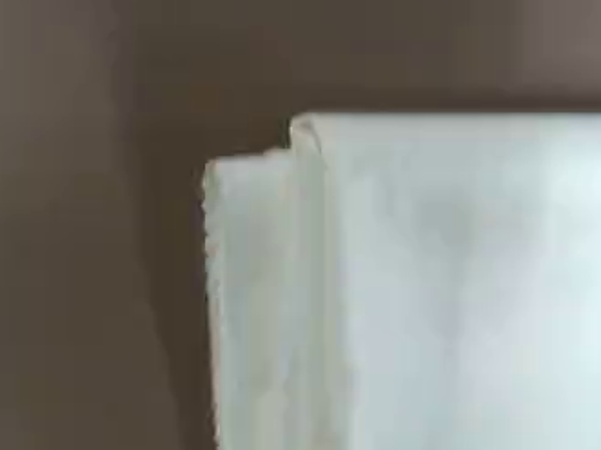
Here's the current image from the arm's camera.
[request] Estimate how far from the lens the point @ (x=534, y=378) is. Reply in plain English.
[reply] From the lens, the point @ (x=534, y=378) is about 28.8 cm away.
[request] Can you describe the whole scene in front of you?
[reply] I see a blurry close-up of a pale, whitish folded item, perhaps cloth or paper, lying against a plain brown surface. A narrower layer with a slightly rough edge sticks out on its left side. Nothing else stands out in view.
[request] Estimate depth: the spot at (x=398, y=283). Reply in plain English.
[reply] The spot at (x=398, y=283) lies at roughly 25.7 cm from the camera.
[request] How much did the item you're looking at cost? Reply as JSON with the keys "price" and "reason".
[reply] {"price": null, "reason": "The price can't be told from the photo."}
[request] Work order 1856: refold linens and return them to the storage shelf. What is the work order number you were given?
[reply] The work order number is 1856.
